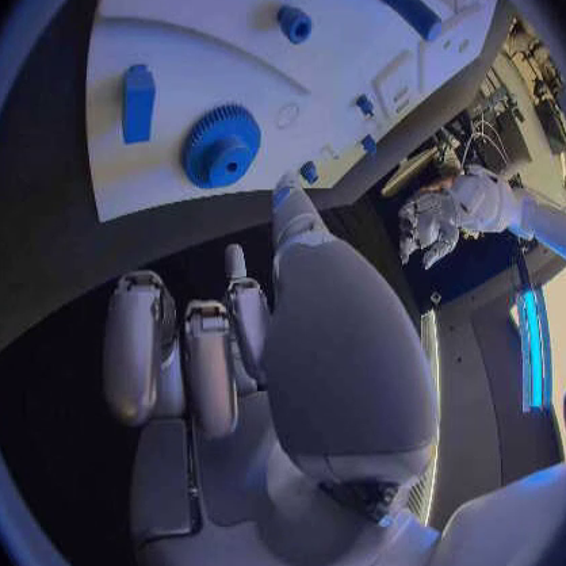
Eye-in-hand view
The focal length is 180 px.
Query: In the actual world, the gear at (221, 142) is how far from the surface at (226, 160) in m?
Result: 0.011
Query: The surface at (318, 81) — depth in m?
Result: 0.114
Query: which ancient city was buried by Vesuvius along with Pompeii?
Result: Herculaneum
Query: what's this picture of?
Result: A wrist-camera view of a robot hand reaching toward a white board that holds blue parts, including a gear.
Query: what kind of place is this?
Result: It looks like an indoor robotics workspace with equipment in the background.
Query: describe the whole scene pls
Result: A grey robot hand fills the foreground, with its fingers near a white board fitted with blue parts such as a gear, a rectangular block and some small pegs. A second robot hand is visible on the right, in front of some cluttered equipment. There's also a glowing blue light strip at the far right.
